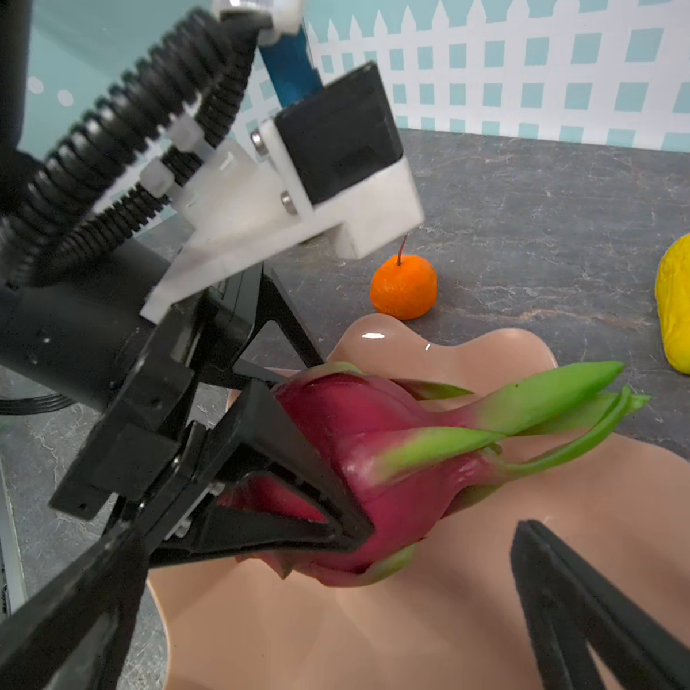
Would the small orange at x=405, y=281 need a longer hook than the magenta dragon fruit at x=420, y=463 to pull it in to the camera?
Yes.
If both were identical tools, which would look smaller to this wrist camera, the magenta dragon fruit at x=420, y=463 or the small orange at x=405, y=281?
The small orange.
